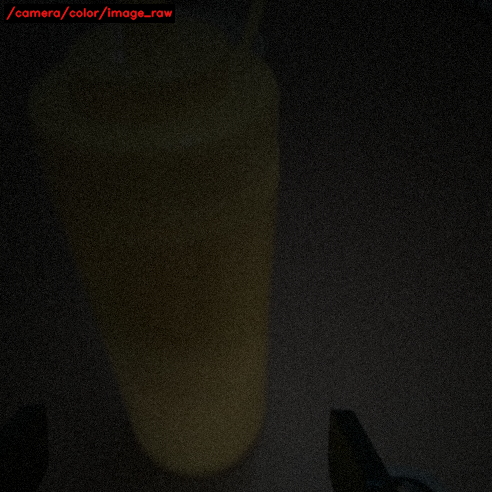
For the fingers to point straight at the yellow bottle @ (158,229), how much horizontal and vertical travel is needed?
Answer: left 0.4 cm, up 7.0 cm
